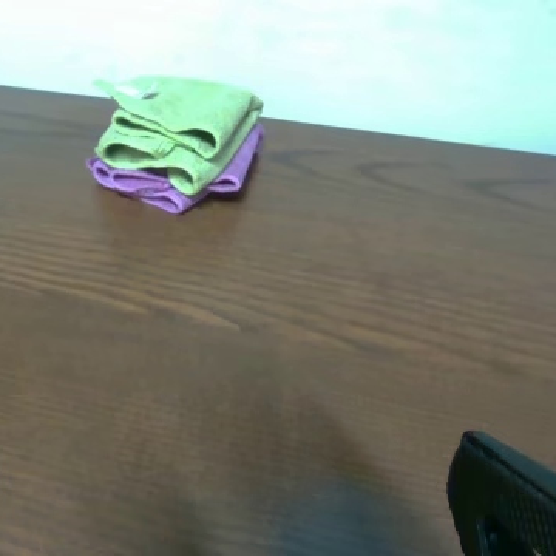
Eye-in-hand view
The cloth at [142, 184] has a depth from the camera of 42.8 cm.
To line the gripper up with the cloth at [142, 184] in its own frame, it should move 6.3 cm to the left and 4.4 cm down.
